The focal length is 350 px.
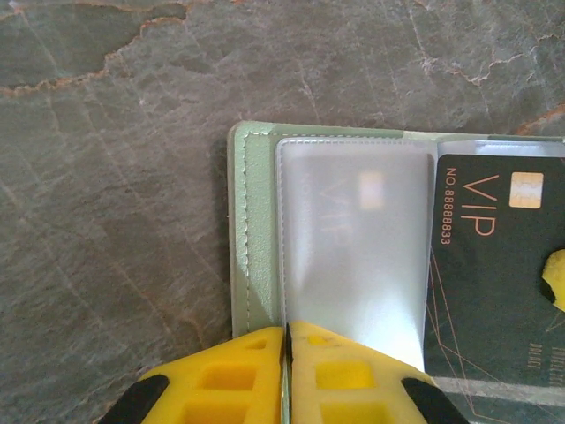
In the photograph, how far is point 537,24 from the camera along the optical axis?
14.7cm

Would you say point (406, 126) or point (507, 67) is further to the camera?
point (507, 67)

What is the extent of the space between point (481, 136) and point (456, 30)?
41mm

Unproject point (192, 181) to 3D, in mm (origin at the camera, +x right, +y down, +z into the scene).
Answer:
(-22, -8, 90)

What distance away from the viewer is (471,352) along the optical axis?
107mm

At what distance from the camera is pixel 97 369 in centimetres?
8.2

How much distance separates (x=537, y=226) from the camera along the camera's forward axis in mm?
102

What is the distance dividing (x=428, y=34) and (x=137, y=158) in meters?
0.109

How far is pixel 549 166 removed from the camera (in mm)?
100

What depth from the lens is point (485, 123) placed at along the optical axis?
0.442 feet

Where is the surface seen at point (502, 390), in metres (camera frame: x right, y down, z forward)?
(0.068, 0.054, 0.105)

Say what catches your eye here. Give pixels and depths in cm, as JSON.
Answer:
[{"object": "black credit card", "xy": [494, 283], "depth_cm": 10.5}]

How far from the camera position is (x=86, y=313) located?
0.081 meters

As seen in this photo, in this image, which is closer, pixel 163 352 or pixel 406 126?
pixel 163 352

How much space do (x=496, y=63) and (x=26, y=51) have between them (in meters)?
0.158

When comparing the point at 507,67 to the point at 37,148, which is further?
the point at 507,67

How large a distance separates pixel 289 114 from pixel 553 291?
93mm

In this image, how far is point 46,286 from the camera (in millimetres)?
77
